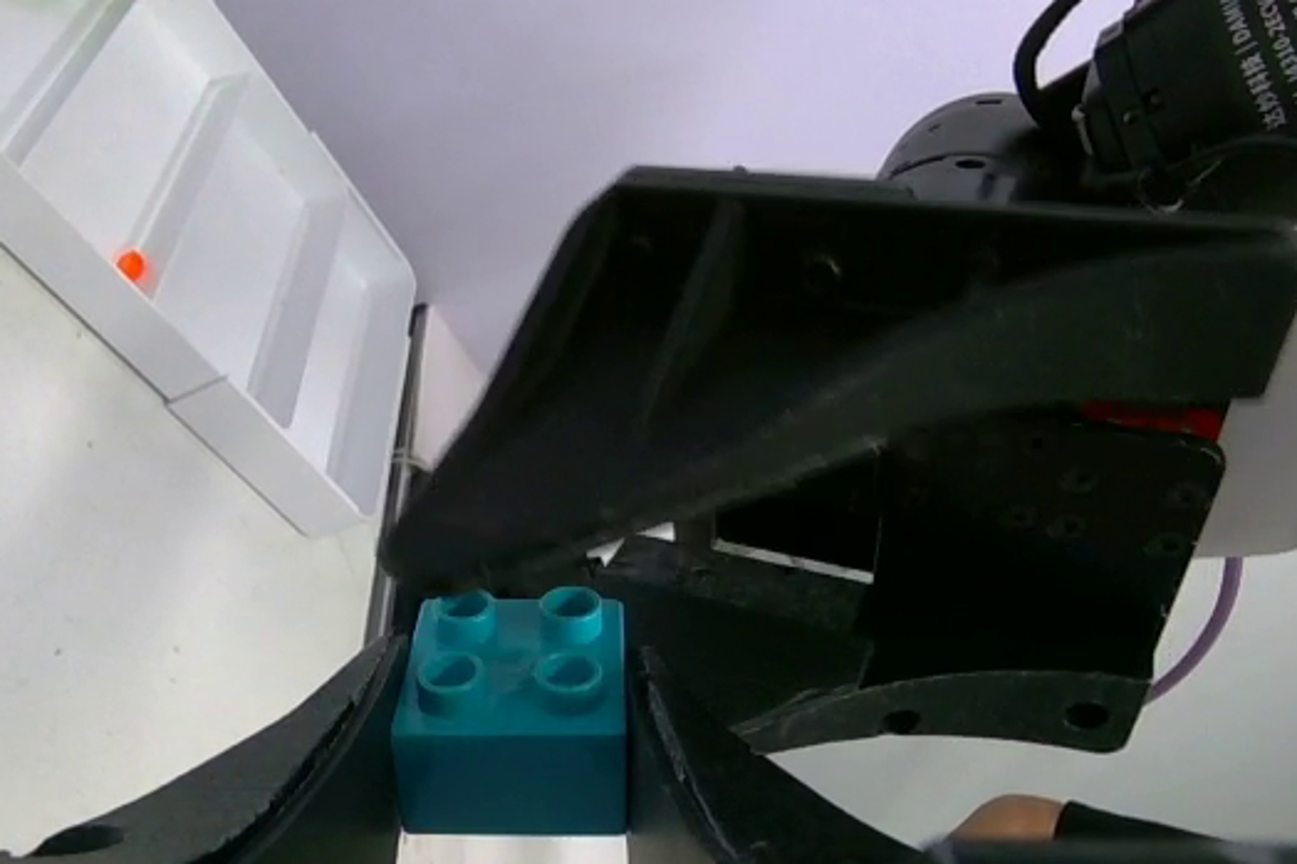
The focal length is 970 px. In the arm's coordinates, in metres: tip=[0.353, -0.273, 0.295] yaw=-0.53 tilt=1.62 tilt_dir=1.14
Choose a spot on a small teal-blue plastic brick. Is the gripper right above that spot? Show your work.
Small teal-blue plastic brick: at (511, 729)
Spot straight below the gripper: (514, 658)
Gap right in the image ≈ -0.010 m
Gap up in the image ≈ -0.022 m
Image right, in the arm's axes = (cos(yaw), sin(yaw)) = (cos(-0.53), sin(-0.53)) = (0.863, -0.506)
Image up, in the arm's axes = (-sin(yaw), cos(yaw)) = (0.506, 0.863)
Move = gap right × image right + gap up × image up = -0.010 × (0.863, -0.506) + (-0.022) × (0.506, 0.863) = (-0.020, -0.014) m
Target = tip + move = (0.353, -0.273) + (-0.020, -0.014) = (0.333, -0.287) m
Length of the move = √((-0.020)² + (-0.014)²) = 0.024 m
Lined up (within 0.02 m)? 0.024 ≥ 0.02, so no
